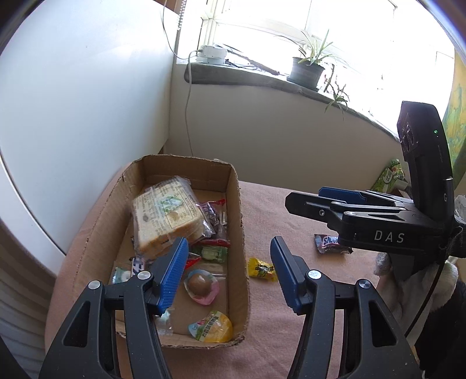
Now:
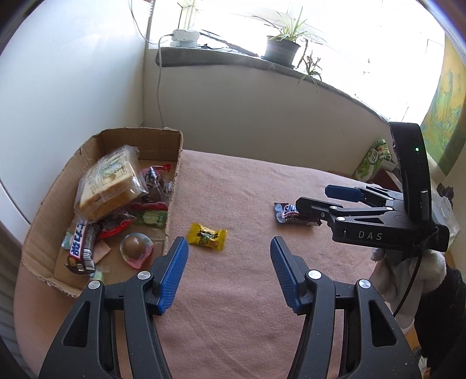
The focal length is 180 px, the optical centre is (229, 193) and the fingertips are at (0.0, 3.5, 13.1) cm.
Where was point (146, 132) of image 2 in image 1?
[195, 162]
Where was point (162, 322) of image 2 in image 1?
[229, 349]
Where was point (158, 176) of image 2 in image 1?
[216, 213]
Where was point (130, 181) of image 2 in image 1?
[199, 223]
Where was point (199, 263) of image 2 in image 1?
[258, 294]
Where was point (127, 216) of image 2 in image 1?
[191, 255]
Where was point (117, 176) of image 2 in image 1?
[180, 215]
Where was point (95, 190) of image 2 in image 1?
[161, 232]
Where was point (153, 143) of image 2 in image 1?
[201, 174]
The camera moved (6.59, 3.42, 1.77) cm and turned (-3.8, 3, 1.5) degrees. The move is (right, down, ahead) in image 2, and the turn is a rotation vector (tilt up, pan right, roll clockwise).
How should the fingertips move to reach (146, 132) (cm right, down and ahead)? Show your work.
In image 1: (195, 162)
Lens distortion: too large to triangulate
Depth ≈ 26.8 cm
Right of the camera ≈ -14.0 cm
Down from the camera ≈ -10.3 cm
From the fingertips = (right, down, depth) − fingertips = (-14.0, -10.3, 26.8) − (0.0, 3.5, 13.1) = (-14.0, -13.8, 13.7) cm
Would closing now pinch that exact spot? no
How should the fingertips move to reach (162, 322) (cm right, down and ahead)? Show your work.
In image 1: (229, 349)
Lens distortion: too large to triangulate
Depth ≈ 13.9 cm
Right of the camera ≈ -6.9 cm
Down from the camera ≈ 13.1 cm
From the fingertips = (right, down, depth) − fingertips = (-6.9, 13.1, 13.9) − (0.0, 3.5, 13.1) = (-6.9, 9.6, 0.8) cm
Would closing now pinch that exact spot? no
